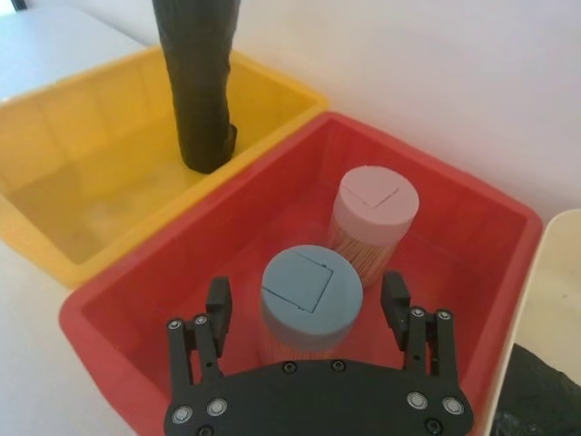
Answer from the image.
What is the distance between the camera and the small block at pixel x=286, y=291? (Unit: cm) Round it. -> small block not visible
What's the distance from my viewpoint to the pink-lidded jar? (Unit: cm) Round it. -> 20 cm
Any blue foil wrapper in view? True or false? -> false
